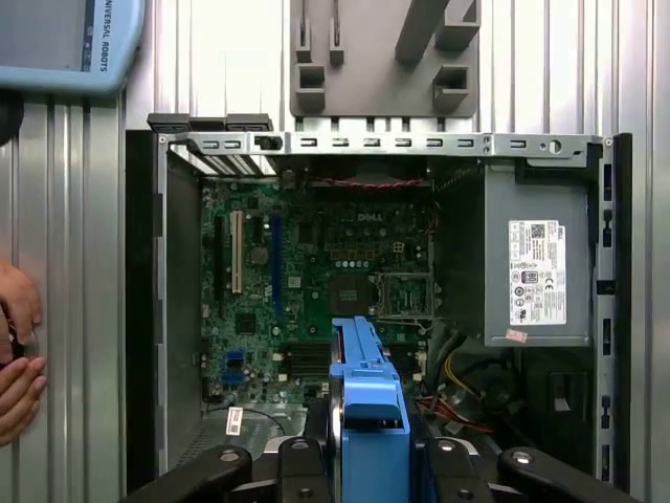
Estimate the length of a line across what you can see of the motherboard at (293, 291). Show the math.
Physical span: about 25.1 cm
Edge pixels: (202, 291), (439, 291)
Span in pixels = 439 - 202 = 237 px
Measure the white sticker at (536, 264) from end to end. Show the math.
Physical span: about 7.7 cm
Edge pixels: (536, 220), (538, 324)
Span in pixels = sqrt((538 - 536)^2 + (324 - 220)^2) = 104 px
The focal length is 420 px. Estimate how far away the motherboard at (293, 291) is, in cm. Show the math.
Depth = focal length * physical span / span in pixels = 420 * 25.1 / 237 = 44.5 cm
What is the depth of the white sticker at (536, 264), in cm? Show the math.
Depth = focal length * physical span / span in pixels = 420 * 7.7 / 104 = 31.1 cm
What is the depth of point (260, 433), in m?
0.418
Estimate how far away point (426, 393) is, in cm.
44.1
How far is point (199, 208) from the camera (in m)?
0.439
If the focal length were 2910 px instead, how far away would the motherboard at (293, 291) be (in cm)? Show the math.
Depth = focal length * physical span / span in pixels = 2910 * 25.1 / 237 = 308.2 cm
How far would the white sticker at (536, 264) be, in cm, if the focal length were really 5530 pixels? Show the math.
Depth = focal length * physical span / span in pixels = 5530 * 7.7 / 104 = 409.4 cm
